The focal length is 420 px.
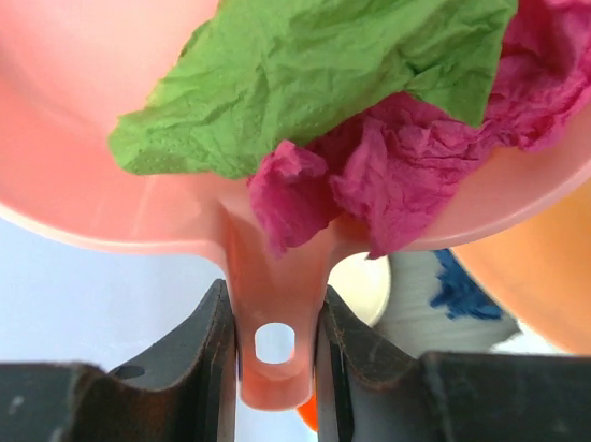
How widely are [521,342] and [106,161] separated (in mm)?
365

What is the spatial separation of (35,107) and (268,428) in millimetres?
550

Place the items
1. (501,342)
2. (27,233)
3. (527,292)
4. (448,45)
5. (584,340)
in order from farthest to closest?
(27,233), (501,342), (527,292), (584,340), (448,45)

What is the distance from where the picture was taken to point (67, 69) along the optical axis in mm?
101

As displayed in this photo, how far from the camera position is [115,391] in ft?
0.127

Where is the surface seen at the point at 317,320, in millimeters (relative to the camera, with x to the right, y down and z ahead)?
(6, 26, 109)

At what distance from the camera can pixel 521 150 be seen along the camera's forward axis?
96mm

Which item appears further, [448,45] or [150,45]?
[150,45]

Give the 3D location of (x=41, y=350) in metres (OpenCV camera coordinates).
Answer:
(-0.250, 0.127, 0.401)

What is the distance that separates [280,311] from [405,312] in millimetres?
374

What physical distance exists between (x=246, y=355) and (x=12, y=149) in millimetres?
80

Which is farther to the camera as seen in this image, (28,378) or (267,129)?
(267,129)

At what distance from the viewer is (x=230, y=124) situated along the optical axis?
3.25 inches

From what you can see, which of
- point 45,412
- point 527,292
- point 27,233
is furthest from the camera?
point 27,233

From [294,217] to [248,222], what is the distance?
0.78 inches

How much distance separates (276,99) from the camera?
80 millimetres

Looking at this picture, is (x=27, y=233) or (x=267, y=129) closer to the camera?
(x=267, y=129)

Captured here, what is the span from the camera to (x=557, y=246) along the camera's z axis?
0.647 ft

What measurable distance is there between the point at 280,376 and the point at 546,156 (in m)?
0.090

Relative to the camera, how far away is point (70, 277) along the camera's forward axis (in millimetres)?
438

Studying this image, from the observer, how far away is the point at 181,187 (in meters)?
0.109

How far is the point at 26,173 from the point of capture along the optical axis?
0.096m

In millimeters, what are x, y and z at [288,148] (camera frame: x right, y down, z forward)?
(-1, -14, 80)
